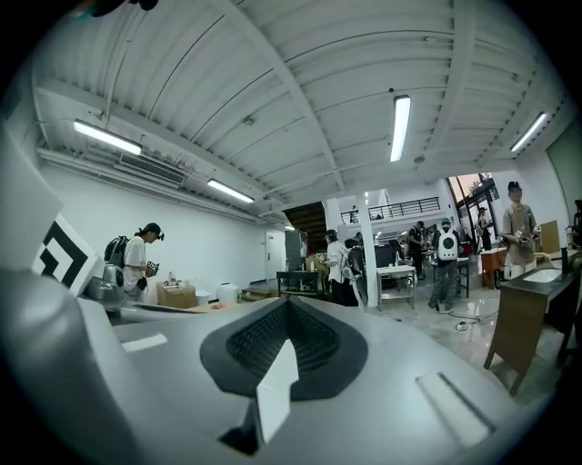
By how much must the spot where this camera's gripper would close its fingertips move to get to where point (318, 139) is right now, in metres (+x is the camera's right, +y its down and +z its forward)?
(0.376, -1.253, 1.537)

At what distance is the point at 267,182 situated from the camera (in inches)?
116.22

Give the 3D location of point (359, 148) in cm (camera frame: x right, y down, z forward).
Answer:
(113.8, -133.3, 196.2)

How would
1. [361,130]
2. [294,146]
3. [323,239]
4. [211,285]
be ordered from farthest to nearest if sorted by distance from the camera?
[323,239]
[211,285]
[294,146]
[361,130]

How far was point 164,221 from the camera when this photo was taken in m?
2.273

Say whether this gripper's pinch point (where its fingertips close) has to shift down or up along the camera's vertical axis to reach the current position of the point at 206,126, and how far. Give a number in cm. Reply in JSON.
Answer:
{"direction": "up", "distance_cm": 141.6}

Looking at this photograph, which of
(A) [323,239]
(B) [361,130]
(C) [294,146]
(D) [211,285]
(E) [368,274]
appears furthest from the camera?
(A) [323,239]

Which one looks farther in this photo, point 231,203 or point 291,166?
point 231,203

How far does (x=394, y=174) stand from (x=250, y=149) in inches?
120.73

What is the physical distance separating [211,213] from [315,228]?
10.274 feet

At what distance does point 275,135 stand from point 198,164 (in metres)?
1.521

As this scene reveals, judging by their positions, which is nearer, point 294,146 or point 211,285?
point 294,146

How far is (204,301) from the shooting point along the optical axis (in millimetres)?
2259

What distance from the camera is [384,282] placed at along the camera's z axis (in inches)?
102.78

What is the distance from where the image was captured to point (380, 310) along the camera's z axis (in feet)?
6.937

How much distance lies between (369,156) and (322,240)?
3084 mm

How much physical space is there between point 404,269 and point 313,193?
2620mm

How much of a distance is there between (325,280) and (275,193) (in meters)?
2.434

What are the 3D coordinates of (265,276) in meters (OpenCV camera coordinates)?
(-0.945, 1.744, 4.766)

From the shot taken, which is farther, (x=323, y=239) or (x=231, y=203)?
(x=323, y=239)

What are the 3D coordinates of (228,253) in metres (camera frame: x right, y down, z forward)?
(-1.759, 0.717, 3.639)

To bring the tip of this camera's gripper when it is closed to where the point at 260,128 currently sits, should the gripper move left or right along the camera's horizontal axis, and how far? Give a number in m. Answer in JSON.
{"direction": "left", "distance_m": 0.407}

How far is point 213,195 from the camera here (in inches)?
126.95

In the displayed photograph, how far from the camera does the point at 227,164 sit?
7.167 ft

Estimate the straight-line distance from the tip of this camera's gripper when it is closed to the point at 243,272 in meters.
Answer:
4.323

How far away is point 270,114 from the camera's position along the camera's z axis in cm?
140.2

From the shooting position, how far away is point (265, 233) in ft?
16.866
